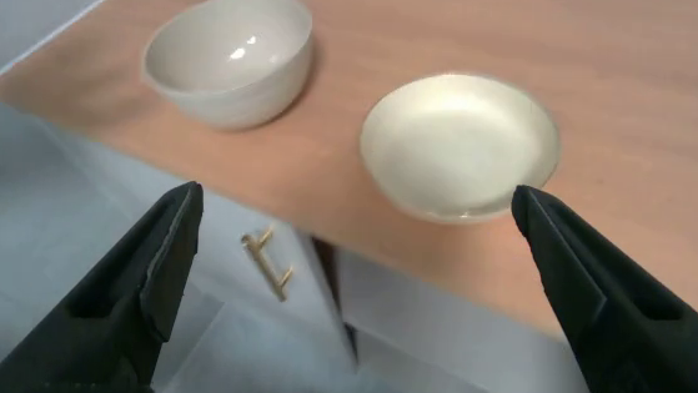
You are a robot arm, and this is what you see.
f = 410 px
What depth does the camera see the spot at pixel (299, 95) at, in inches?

Depth: 15.3 in.

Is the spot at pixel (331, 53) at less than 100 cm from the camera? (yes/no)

Yes.

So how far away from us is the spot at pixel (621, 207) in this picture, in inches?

About 11.1 in.

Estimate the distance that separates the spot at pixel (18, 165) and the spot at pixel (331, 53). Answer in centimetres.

47.1 cm or so.

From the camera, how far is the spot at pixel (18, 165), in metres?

Looks like 0.544 m.

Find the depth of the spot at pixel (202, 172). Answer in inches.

Maybe 13.2 in.

